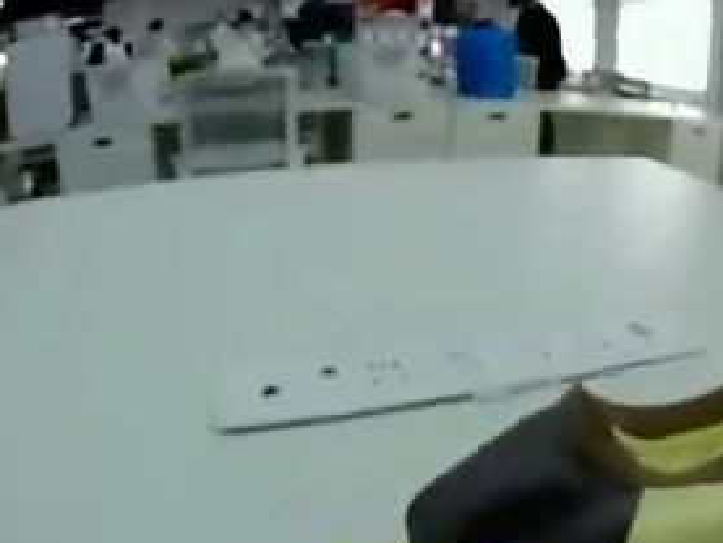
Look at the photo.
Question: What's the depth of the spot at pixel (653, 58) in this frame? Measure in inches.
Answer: 173.7 inches

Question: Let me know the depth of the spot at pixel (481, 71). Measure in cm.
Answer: 234.6 centimeters

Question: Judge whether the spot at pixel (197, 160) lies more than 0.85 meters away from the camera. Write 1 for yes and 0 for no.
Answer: 1

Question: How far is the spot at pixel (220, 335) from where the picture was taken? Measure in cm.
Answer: 33.6 centimeters

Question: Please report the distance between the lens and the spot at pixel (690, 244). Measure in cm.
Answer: 47.0 centimeters

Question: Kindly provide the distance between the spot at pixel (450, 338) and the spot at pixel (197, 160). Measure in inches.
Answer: 75.3 inches

